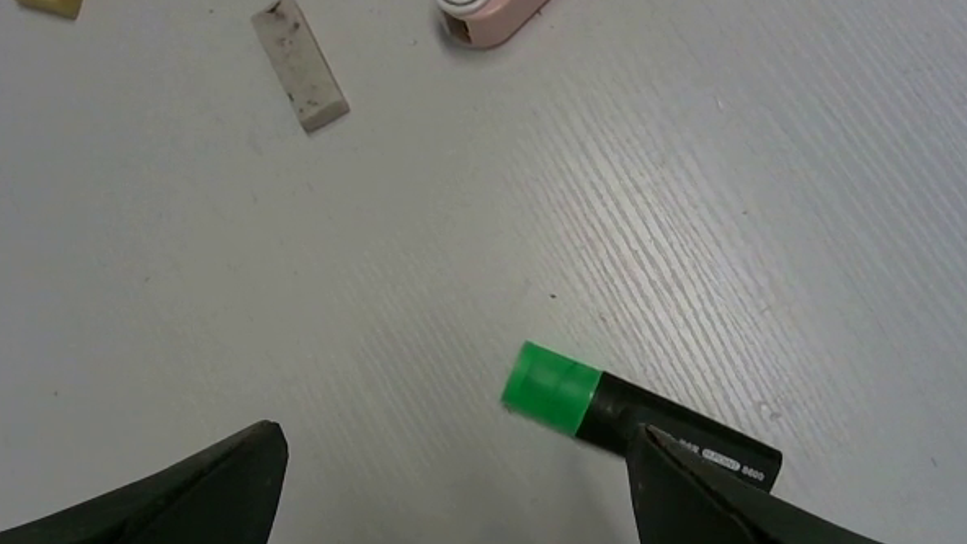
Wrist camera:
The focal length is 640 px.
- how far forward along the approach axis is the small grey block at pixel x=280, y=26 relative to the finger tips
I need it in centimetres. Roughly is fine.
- Around 20 cm
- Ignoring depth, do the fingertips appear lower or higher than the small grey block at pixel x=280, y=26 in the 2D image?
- Lower
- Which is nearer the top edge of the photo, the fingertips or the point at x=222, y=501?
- The fingertips
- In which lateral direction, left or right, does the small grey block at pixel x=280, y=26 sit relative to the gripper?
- Left
